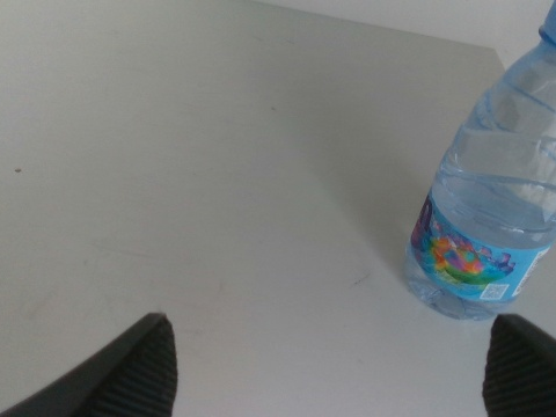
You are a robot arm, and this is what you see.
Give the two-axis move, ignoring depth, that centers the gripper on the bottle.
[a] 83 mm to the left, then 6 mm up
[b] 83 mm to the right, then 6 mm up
[b]
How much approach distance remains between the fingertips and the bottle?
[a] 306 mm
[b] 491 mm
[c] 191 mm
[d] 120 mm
[d]
